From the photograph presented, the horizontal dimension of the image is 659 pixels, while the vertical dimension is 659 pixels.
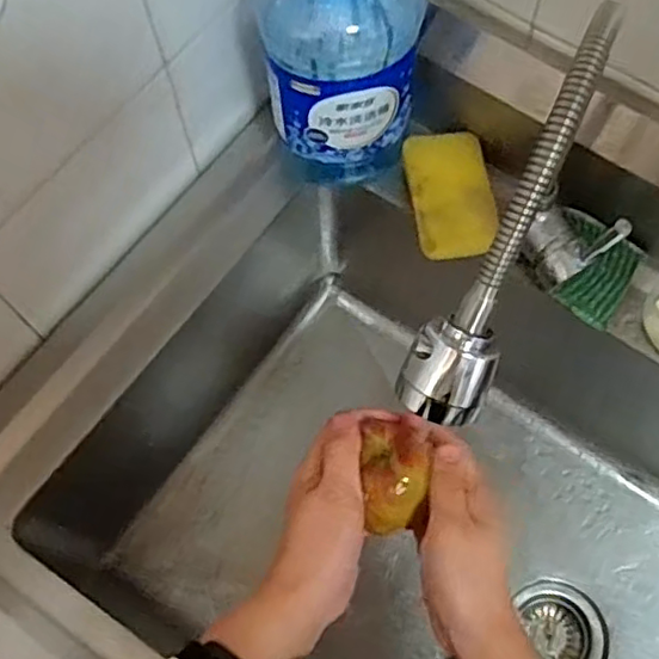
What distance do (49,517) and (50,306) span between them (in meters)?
0.17

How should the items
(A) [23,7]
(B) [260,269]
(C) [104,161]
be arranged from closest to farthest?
(A) [23,7] → (C) [104,161] → (B) [260,269]

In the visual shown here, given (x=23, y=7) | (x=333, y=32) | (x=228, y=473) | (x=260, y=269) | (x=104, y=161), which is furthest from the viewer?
(x=228, y=473)

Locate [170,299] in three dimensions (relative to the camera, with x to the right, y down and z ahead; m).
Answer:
(-0.131, -0.024, 0.614)

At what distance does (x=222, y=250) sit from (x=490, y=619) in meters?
0.39

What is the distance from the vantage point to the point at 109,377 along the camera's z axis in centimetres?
59.0

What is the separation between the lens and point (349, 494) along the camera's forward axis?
0.41 m

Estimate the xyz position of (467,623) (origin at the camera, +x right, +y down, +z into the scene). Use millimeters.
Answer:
(75, 161, 378)

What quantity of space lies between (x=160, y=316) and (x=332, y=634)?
1.260ft

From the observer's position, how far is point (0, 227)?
0.50 metres

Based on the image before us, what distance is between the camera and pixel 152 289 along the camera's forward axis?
616mm

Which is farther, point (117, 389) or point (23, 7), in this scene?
point (117, 389)

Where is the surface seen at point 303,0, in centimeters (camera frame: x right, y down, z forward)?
(-1.5, -21.7, 49.7)

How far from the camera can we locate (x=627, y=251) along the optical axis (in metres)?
0.61

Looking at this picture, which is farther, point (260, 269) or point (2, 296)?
point (260, 269)

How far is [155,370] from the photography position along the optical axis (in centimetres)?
61.6

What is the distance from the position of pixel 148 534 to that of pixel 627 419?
0.52 meters

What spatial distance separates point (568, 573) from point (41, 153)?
24.62 inches

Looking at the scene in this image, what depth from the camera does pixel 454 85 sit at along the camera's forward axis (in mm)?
654

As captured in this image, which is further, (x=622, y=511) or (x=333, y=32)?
(x=622, y=511)

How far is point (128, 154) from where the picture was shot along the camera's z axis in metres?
0.57

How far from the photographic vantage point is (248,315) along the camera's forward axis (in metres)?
0.72

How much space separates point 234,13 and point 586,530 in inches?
23.68
